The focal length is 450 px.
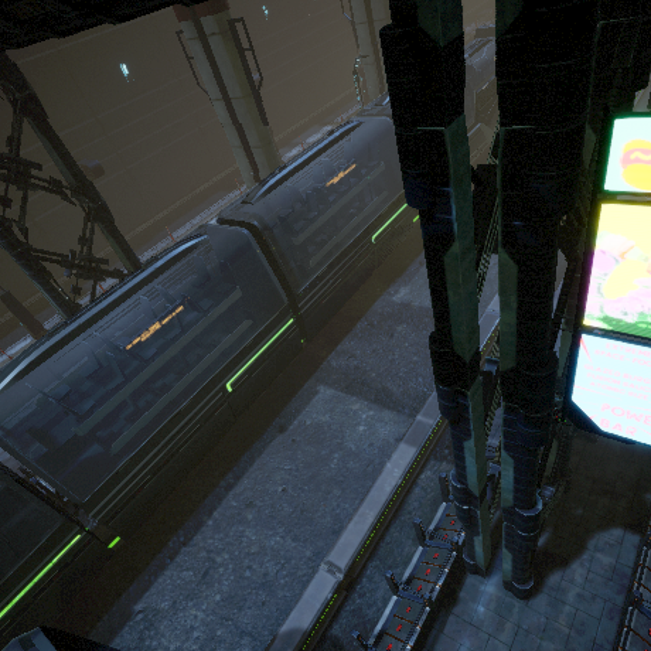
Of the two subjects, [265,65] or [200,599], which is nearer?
[200,599]

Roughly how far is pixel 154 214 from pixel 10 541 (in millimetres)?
22866

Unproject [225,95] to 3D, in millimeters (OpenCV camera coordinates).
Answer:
(-3692, -8665, 18401)

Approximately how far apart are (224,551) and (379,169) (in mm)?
14278

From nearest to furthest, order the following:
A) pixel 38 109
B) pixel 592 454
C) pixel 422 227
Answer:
1. pixel 422 227
2. pixel 592 454
3. pixel 38 109

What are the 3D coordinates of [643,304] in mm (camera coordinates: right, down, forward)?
(2522, -160, 3417)

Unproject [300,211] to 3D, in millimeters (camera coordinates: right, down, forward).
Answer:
(-834, -4142, 17267)

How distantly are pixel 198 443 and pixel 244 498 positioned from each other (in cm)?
214

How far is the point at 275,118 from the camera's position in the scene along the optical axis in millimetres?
36417

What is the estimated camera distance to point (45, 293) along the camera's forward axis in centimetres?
1412

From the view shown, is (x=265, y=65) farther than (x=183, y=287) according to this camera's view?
Yes

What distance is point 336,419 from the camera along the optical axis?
48.5 feet

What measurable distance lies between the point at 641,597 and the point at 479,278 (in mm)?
6477

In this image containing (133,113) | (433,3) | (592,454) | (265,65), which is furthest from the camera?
(265,65)

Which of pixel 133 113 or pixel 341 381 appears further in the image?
pixel 133 113

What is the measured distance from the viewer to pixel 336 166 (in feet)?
63.0

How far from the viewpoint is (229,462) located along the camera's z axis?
48.2 ft

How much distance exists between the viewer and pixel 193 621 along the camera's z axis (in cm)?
1106

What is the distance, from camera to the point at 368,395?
15.2m

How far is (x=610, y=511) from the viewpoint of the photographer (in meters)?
9.16

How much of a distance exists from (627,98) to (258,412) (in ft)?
45.0

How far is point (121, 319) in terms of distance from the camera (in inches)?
844

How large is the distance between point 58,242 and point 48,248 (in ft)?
1.97
